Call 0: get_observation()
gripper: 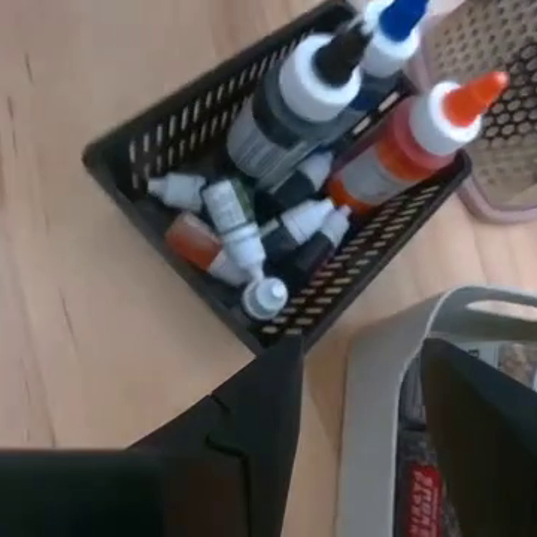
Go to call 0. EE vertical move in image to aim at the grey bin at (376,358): Down.
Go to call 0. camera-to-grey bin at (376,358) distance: 0.23 meters.
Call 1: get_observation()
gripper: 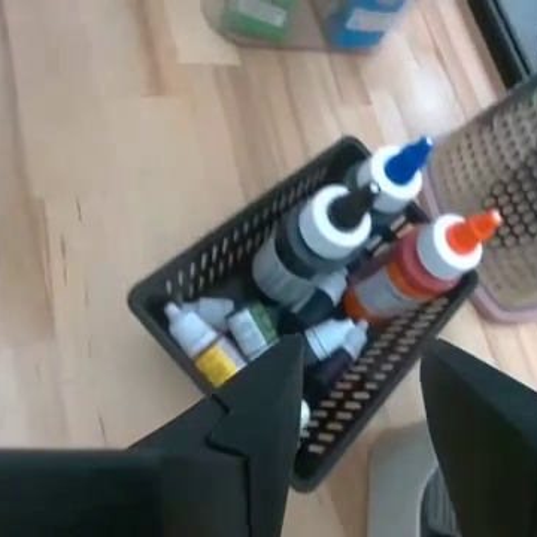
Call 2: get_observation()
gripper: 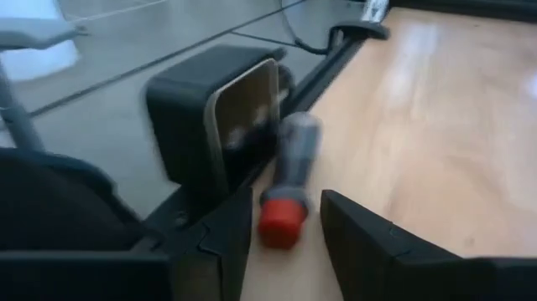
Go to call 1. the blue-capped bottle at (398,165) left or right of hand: Right.
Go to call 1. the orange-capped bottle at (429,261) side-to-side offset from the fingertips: Right: 0.04 meters.
